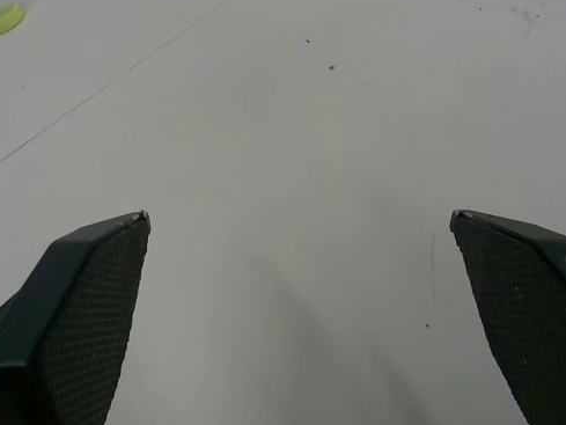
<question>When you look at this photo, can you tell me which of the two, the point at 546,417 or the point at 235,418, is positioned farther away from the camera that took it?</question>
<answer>the point at 235,418</answer>
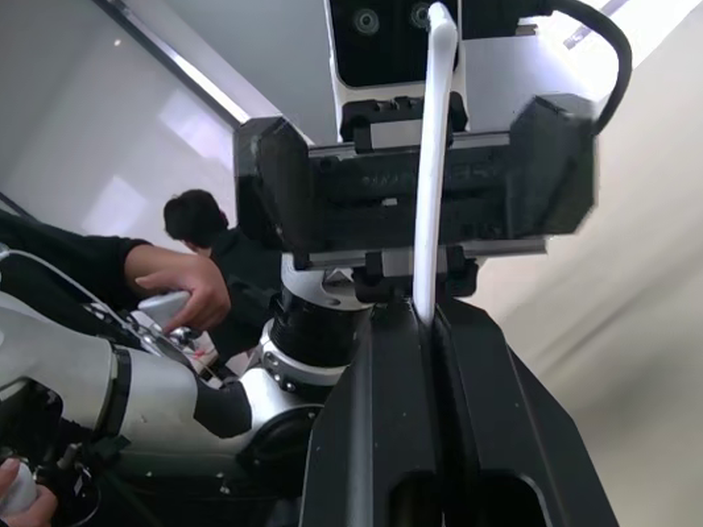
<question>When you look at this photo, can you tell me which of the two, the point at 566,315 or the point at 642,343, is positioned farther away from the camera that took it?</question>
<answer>the point at 566,315</answer>
